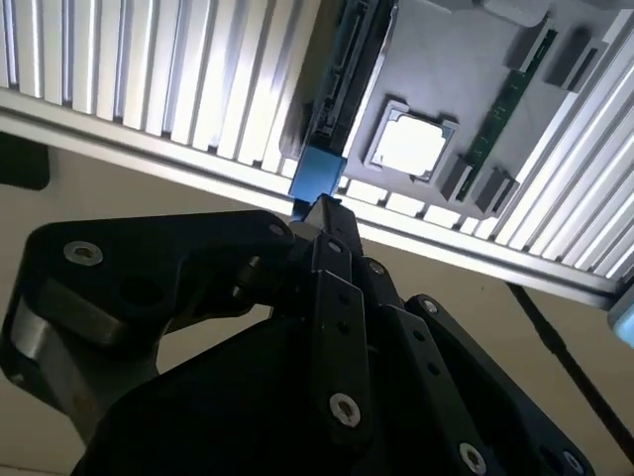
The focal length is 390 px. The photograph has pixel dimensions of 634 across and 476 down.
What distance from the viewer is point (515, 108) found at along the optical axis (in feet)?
0.945

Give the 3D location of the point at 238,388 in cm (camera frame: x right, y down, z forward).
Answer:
(-1.4, 2.7, 6.9)

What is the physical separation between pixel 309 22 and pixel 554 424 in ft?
0.948

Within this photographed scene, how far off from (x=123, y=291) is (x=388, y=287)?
0.074m

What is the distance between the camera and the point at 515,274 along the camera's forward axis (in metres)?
0.404

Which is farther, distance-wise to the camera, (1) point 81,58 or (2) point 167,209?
(2) point 167,209

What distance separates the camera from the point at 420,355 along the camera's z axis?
86 millimetres

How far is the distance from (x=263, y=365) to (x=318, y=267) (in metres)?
0.035

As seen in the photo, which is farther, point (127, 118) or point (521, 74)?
point (127, 118)

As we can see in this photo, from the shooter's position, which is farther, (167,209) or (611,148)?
(167,209)

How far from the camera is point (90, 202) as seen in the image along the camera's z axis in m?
1.265

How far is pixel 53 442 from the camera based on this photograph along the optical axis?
6.809ft

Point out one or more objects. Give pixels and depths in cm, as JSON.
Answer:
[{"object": "small square chip", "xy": [412, 143], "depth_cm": 31.5}, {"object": "thin green strip", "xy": [500, 109], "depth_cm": 30.2}]

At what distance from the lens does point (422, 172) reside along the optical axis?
329mm

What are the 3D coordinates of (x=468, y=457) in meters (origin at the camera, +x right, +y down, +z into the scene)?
(0.026, 0.038, 0.066)

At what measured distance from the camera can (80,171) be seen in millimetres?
1214

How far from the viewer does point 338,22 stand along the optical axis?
0.932 feet

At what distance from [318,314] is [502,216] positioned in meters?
0.339
